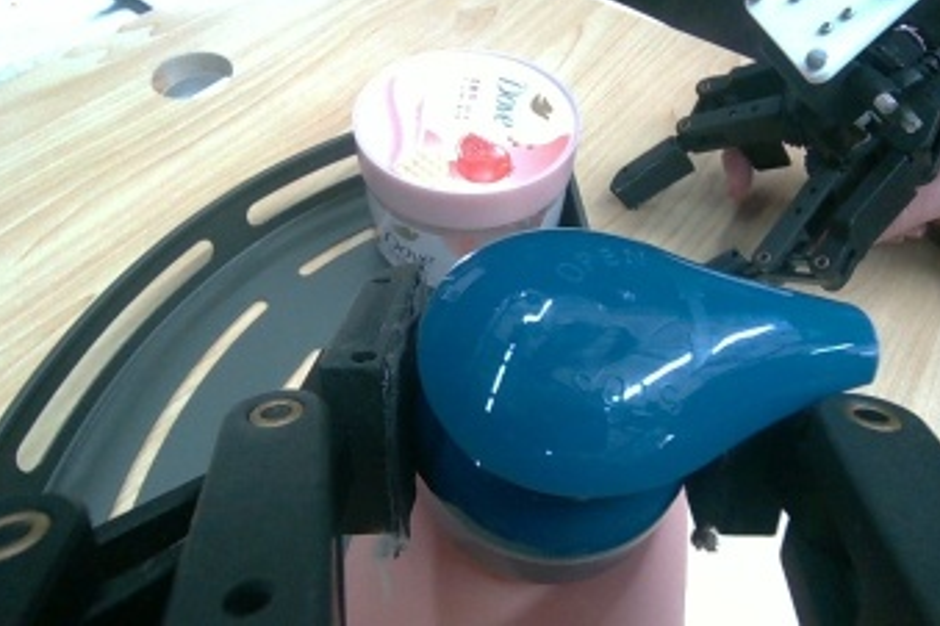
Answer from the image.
The 3D distance between the dark grey slotted corner tray at pixel (248, 286) and the pink lid at pixel (464, 117) comes to 0.129 m.
The width of the pink lid at pixel (464, 117) is 0.089 m.
